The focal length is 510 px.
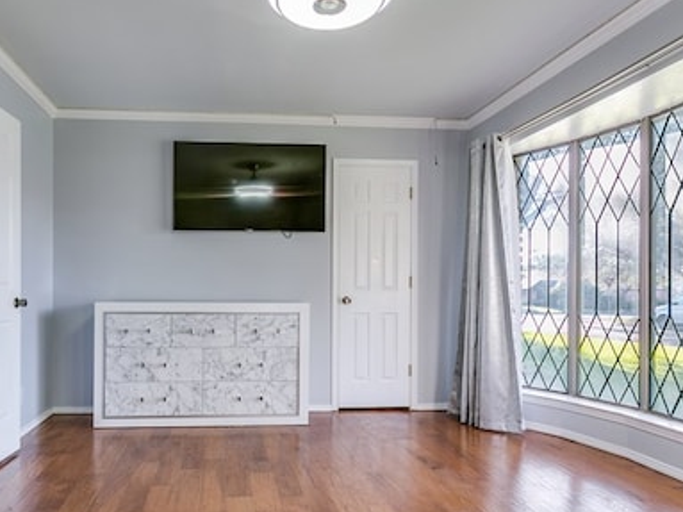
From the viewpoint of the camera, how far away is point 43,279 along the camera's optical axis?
3.57 m

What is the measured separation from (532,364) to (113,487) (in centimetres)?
316

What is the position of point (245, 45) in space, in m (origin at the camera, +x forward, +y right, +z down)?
(2.93, -0.57, -1.20)

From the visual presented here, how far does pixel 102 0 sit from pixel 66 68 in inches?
36.9

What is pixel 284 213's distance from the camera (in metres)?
4.11

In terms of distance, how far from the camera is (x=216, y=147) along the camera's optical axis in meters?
4.01

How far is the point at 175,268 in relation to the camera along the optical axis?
3982 mm

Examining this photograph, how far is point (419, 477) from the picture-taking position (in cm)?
280

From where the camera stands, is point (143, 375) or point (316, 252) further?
point (316, 252)

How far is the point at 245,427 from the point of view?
3.63 meters

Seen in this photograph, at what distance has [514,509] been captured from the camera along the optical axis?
8.11ft

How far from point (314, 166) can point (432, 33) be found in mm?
1511

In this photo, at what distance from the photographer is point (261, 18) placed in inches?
104

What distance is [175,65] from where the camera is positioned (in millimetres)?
3135

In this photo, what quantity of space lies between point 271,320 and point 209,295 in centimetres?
64

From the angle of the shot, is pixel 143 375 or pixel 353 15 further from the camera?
pixel 143 375

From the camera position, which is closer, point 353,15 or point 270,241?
point 353,15

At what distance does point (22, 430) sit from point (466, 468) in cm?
290

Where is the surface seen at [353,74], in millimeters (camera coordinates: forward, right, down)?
(3458, 52, -1183)

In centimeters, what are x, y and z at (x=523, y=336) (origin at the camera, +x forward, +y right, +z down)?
(420, 137, 64)

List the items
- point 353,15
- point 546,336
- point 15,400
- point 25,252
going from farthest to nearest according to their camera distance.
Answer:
point 546,336
point 25,252
point 15,400
point 353,15

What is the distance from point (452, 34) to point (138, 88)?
2.08 metres

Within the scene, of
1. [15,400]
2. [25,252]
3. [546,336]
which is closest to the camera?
[15,400]
